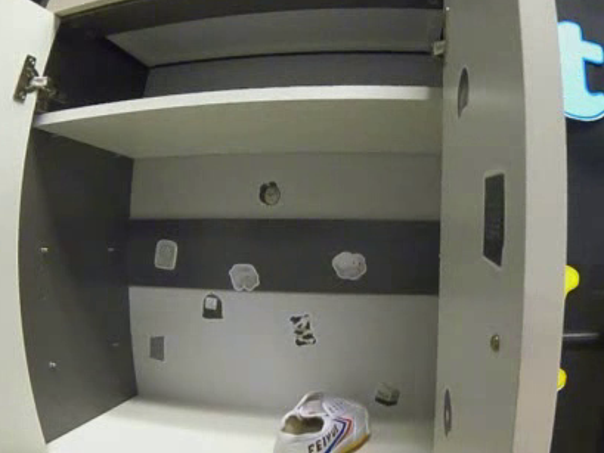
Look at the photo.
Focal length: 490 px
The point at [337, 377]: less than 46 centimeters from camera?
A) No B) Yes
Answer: A
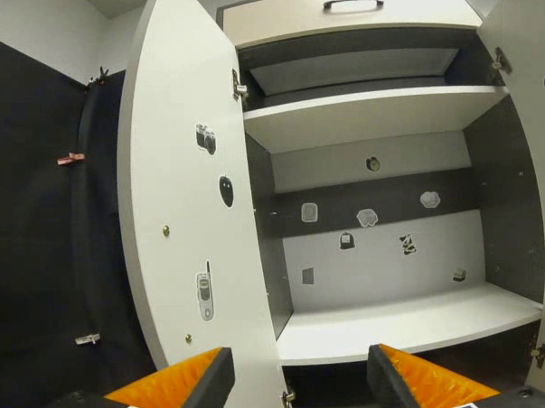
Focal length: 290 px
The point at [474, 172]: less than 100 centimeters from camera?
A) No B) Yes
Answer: B
